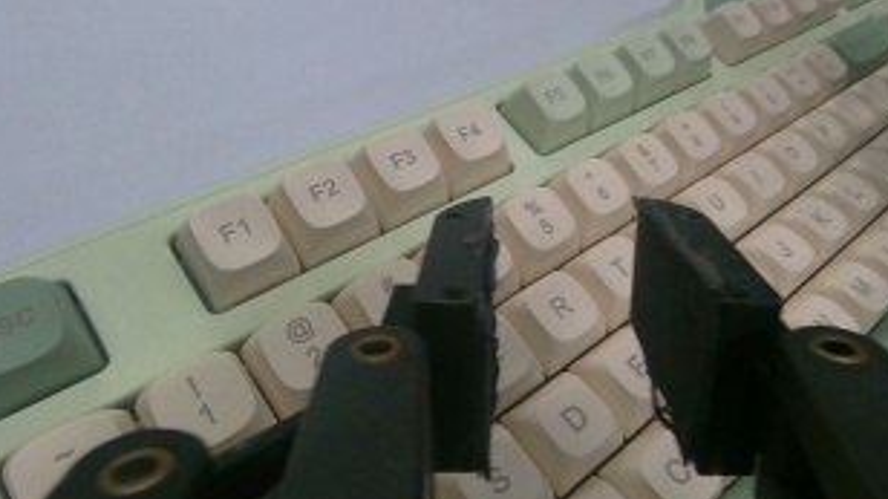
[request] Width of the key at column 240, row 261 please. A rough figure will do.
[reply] 2 cm.
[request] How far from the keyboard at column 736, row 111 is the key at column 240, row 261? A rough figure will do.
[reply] 14 cm.
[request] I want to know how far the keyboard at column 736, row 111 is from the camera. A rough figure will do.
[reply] 18 cm.
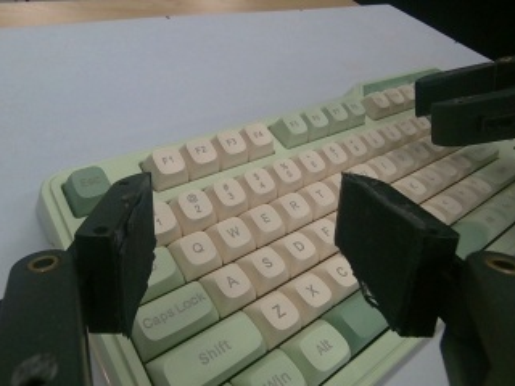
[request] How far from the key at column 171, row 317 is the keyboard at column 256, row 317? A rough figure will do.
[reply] 3 cm.
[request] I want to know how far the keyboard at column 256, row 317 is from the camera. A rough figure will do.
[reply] 13 cm.
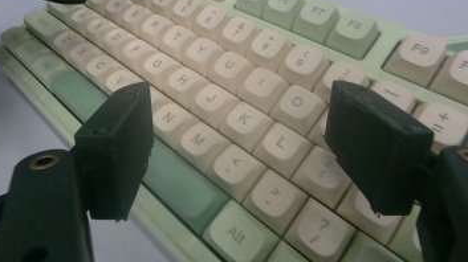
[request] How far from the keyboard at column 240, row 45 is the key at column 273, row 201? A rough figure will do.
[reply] 8 cm.
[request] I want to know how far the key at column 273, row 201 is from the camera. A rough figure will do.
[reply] 10 cm.
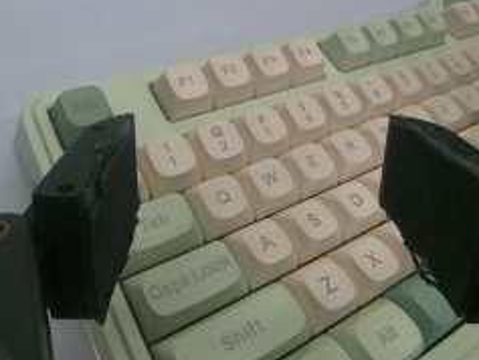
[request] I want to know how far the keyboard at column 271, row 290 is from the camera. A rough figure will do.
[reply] 12 cm.
